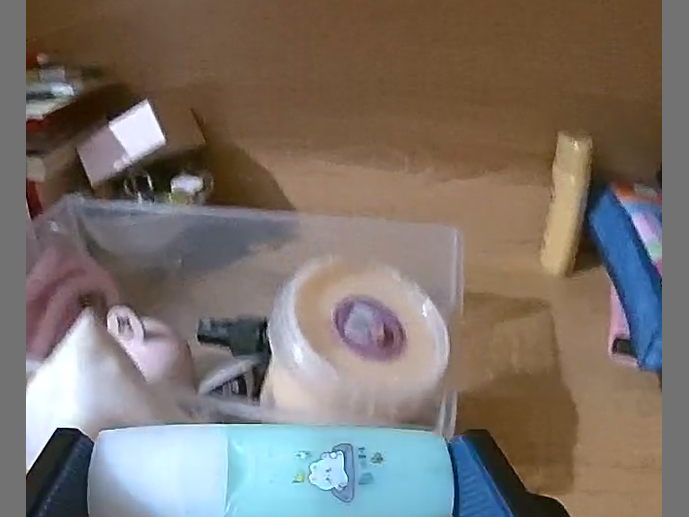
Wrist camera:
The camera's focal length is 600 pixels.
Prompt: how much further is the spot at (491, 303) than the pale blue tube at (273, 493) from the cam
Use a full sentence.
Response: How much farther the spot at (491, 303) is than the pale blue tube at (273, 493) from the camera: 29.7 centimeters.

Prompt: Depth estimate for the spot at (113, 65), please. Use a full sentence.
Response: Seen from the camera, the spot at (113, 65) lies at a depth of 44.9 centimeters.

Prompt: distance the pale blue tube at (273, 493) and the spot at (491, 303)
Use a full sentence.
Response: A string stretched from the pale blue tube at (273, 493) to the spot at (491, 303) would measure 31.8 centimeters.

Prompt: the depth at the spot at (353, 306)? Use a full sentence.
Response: From the viewpoint of this photo, the spot at (353, 306) is 22.4 centimeters away.

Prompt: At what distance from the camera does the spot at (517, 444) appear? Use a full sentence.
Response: The camera is separated from the spot at (517, 444) by 28.6 centimeters.

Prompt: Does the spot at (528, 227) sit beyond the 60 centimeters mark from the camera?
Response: No

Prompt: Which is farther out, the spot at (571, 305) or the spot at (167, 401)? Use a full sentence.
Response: In this photo, of the spot at (571, 305) and the spot at (167, 401), the more distant one is the spot at (571, 305).

